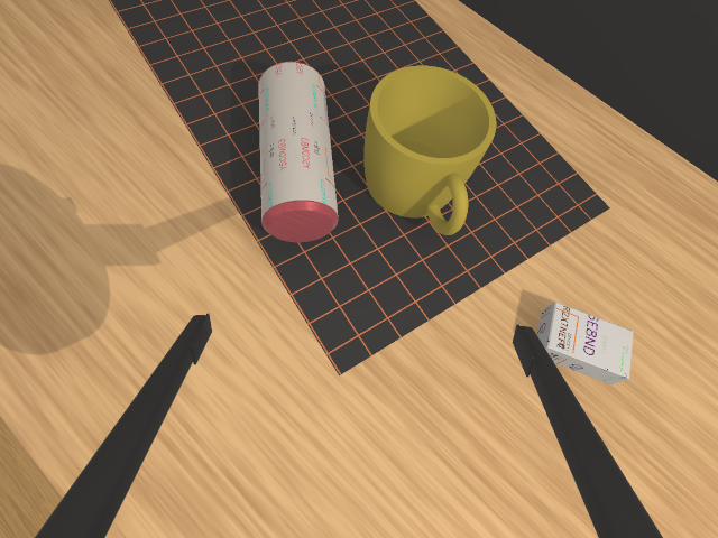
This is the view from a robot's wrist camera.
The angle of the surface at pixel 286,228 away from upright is 0 degrees.
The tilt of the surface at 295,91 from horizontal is 3 degrees.
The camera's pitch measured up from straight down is 26 degrees.
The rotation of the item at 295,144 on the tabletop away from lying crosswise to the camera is 84 degrees.
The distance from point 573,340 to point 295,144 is 23.3 centimeters.
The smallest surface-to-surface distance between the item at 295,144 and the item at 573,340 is 16.4 centimeters.
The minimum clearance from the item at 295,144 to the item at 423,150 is 2.4 centimeters.
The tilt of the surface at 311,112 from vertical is 63 degrees.
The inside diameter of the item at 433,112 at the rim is 7.7 centimeters.
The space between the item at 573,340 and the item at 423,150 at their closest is 8.6 centimeters.
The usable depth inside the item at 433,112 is 6.9 centimeters.
